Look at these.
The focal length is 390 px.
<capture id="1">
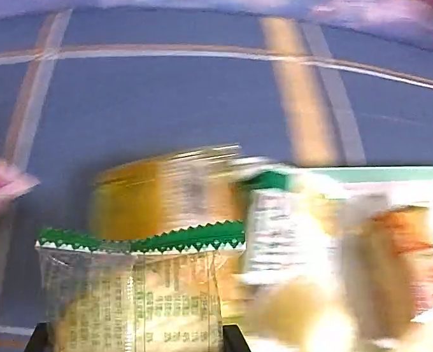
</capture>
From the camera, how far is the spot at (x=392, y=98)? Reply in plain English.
In this image, the depth of the spot at (x=392, y=98) is roughly 13.0 in.
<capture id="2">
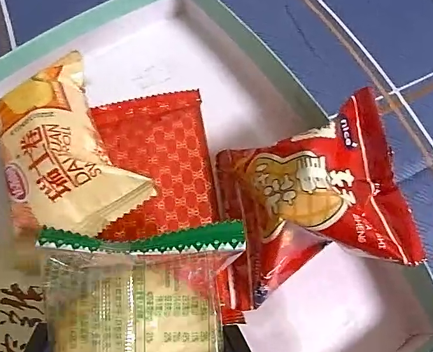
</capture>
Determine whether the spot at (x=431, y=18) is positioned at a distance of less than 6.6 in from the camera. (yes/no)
No.
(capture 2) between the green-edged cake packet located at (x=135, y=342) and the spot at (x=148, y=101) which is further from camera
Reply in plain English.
Of the two, the green-edged cake packet located at (x=135, y=342) and the spot at (x=148, y=101), the farther is the spot at (x=148, y=101).
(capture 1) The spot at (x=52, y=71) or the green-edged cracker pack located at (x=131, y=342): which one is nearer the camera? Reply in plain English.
Between the spot at (x=52, y=71) and the green-edged cracker pack located at (x=131, y=342), the lens is nearest to the green-edged cracker pack located at (x=131, y=342).
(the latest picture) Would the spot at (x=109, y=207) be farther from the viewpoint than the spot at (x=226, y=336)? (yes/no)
Yes.
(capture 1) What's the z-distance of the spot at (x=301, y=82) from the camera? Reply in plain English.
The distance from the camera to the spot at (x=301, y=82) is 12.5 in.
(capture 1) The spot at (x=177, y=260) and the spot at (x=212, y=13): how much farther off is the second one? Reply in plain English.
The distance from the camera to the spot at (x=212, y=13) exceeds that to the spot at (x=177, y=260) by 9.7 in.
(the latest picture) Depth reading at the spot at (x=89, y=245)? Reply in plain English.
The distance between the lens and the spot at (x=89, y=245) is 4.3 in.
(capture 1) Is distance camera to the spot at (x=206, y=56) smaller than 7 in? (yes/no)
No.
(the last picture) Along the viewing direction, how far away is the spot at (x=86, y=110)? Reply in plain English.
The spot at (x=86, y=110) appears at a camera distance of 6.9 in.
